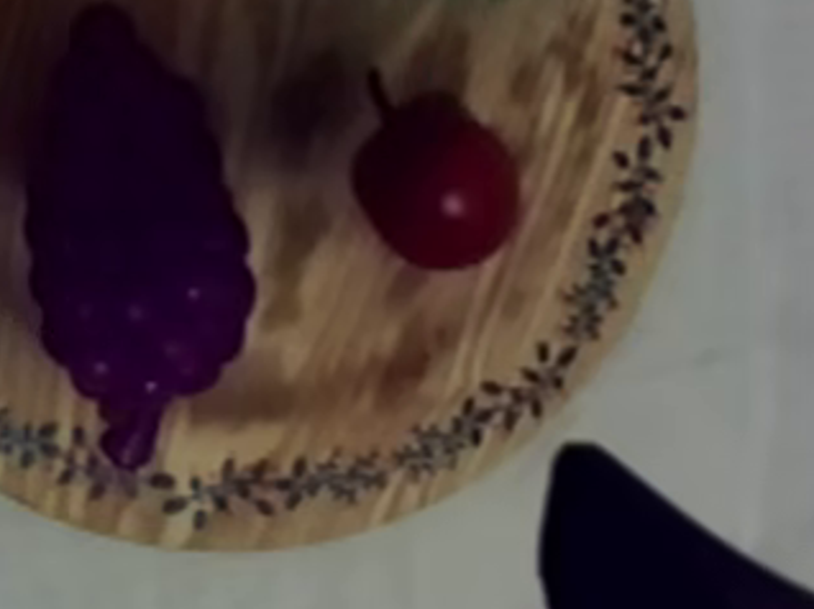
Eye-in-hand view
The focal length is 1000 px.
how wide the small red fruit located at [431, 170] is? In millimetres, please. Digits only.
48

